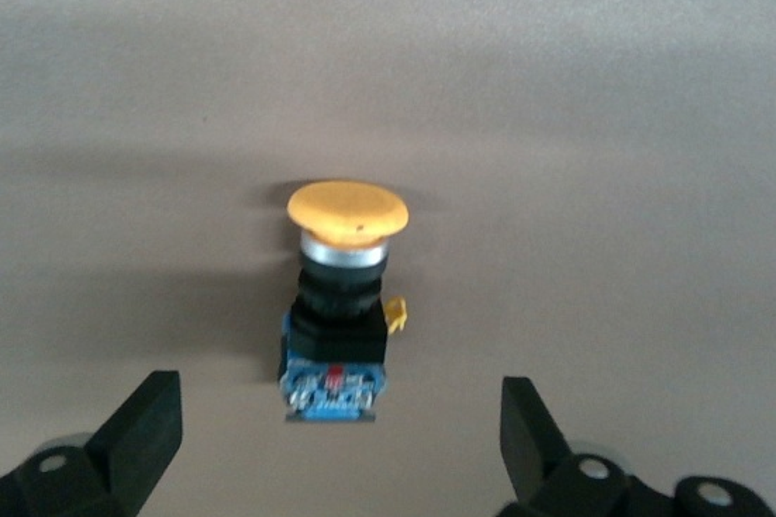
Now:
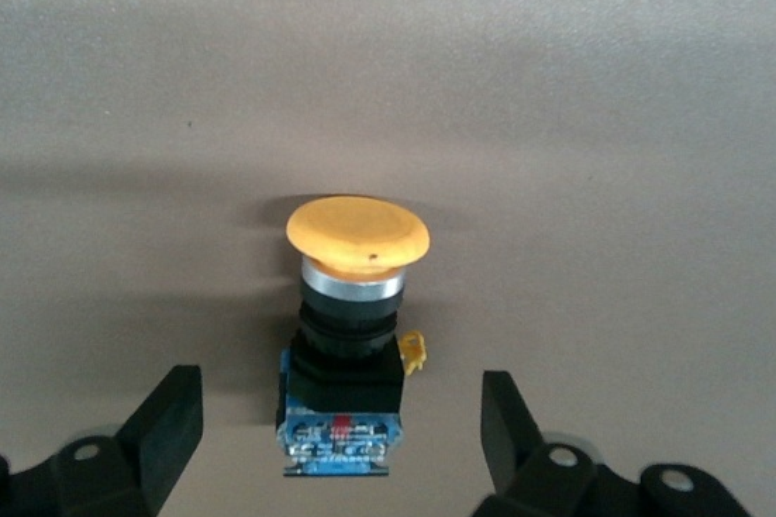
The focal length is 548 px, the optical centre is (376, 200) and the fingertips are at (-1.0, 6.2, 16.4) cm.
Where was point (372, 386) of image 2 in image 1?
[361, 341]
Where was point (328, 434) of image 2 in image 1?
[324, 383]
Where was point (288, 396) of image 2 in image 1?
[289, 351]
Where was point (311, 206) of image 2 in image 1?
[309, 188]
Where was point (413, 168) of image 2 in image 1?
[395, 157]
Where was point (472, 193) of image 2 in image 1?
[446, 178]
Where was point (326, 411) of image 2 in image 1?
[322, 362]
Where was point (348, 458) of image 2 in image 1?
[340, 405]
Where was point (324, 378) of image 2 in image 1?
[320, 334]
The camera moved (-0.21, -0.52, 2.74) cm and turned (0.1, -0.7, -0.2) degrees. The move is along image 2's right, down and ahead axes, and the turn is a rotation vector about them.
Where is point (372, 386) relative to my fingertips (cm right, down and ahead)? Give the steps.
In image 1: (361, 341)
Lens distortion: small
With the camera's turn undone = (361, 341) rotated by (-0.1, 0.7, 0.2) degrees = (367, 342)
Parallax in y = 342 − 386 = -44 px
Pixels from centre = 342 − 200 = 142 px
Depth = (focal length × move down − pixels from centre × move ahead) ÷ parallax = (548 × (-0.52) − 142 × 2.74) ÷ (-44) = (-284.96 − 389.08) ÷ (-44) = -674.04 ÷ (-44) = 15.3 cm
Right of the camera = (x − centre x) × depth ÷ focal length = (372 − 376) × 15.3 ÷ 548 = -0.1 cm
Down from the camera = (y − centre y) × depth ÷ focal length = (386 − 200) × 15.3 ÷ 548 = 5.2 cm
From the fingertips = (right, down, depth) − fingertips = (-0.1, 5.2, 15.3) − (-1.0, 6.2, 16.4) = (0.9, -1.0, -1.1) cm
Between the fingers? maybe
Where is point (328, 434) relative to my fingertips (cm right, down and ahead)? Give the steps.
In image 1: (324, 383)
Lens distortion: small
With the camera's turn undone = (324, 383) rotated by (-0.1, 0.7, 0.2) degrees = (330, 384)
Parallax in y = 384 − 434 = -50 px
Pixels from centre = 384 − 200 = 184 px
Depth = (focal length × move down − pixels from centre × move ahead) ÷ parallax = (548 × (-0.52) − 184 × 2.74) ÷ (-50) = (-284.96 − 504.16) ÷ (-50) = -789.12 ÷ (-50) = 15.8 cm
Right of the camera = (x − centre x) × depth ÷ focal length = (328 − 376) × 15.8 ÷ 548 = -1.4 cm
Down from the camera = (y − centre y) × depth ÷ focal length = (434 − 200) × 15.8 ÷ 548 = 6.7 cm
From the fingertips = (right, down, depth) − fingertips = (-1.4, 6.7, 15.8) − (-1.0, 6.2, 16.4) = (-0.4, 0.5, -0.6) cm
Between the fingers? yes
